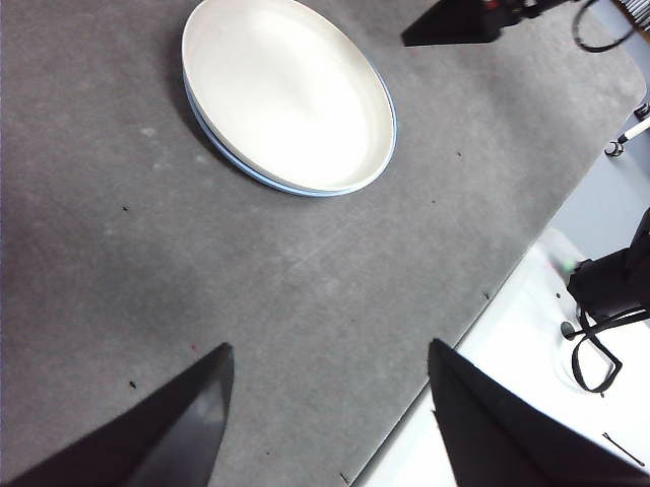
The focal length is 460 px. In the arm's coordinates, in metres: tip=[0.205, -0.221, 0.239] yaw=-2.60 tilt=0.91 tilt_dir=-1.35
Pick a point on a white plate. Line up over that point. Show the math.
White plate: pixel (285, 90)
Going straight down, the gripper lands at: (208, 436)
Offset right in the picture ~ 0.032 m
Offset up in the picture ~ 0.301 m
Picture right, in the arm's axes = (cos(yaw), sin(yaw)) = (cos(-2.60), sin(-2.60)) = (-0.857, -0.516)
Picture up, in the arm's axes = (-sin(yaw), cos(yaw)) = (0.516, -0.857)
Move = offset right * picture right + offset up * picture up = 0.032 * (-0.857, -0.516) + 0.301 * (0.516, -0.857) = (0.128, -0.274) m
New position = tip + move = (0.205, -0.221) + (0.128, -0.274) = (0.333, -0.495) m
Distance to move = sqrt(0.128**2 + (-0.274)**2) = 0.302 m
Lined up to begin with (within 0.02 m)? 0.302 >= 0.02, so no
